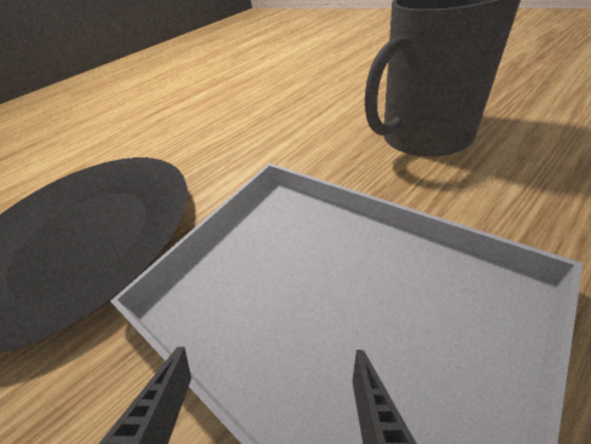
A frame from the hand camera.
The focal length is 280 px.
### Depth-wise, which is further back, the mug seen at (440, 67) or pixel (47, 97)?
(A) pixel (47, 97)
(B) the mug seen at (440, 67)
A

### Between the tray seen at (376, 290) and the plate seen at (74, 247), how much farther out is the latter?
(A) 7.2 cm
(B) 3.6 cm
A

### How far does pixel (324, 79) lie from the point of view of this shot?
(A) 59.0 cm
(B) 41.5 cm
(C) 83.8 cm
B

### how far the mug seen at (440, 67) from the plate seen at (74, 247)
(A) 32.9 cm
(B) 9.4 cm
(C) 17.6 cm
A

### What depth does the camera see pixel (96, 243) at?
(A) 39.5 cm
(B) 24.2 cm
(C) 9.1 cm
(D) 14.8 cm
B

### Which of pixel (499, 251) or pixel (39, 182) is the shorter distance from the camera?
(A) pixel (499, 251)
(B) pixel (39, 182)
A

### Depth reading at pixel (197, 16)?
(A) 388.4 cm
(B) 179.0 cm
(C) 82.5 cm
C

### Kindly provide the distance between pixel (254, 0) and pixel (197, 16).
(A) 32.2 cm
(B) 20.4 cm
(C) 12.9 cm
B

